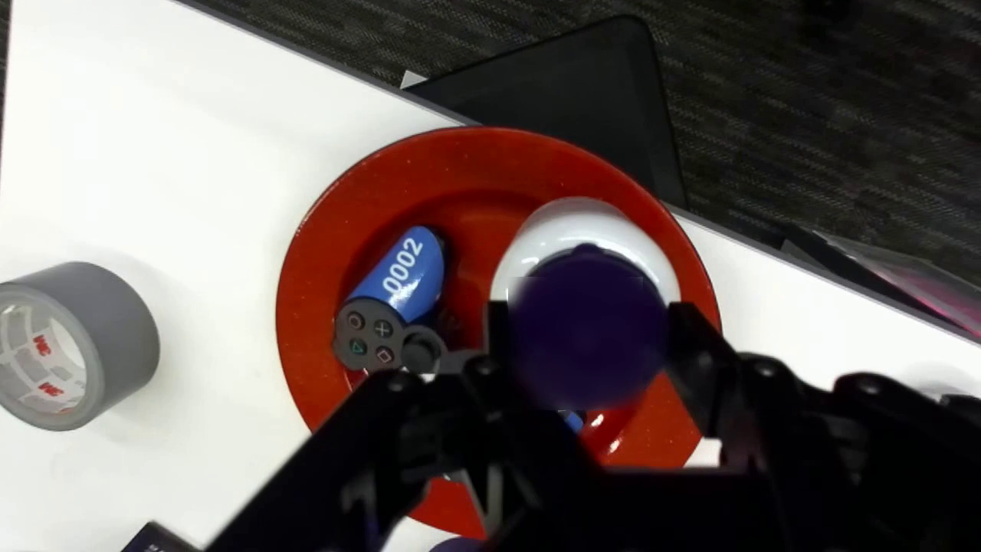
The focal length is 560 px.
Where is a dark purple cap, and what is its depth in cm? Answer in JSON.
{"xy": [587, 305], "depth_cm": 15.9}
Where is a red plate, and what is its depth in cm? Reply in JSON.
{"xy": [461, 181], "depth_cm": 30.5}
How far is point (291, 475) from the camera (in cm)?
9.0
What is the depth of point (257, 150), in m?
0.336
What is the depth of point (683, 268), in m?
0.292
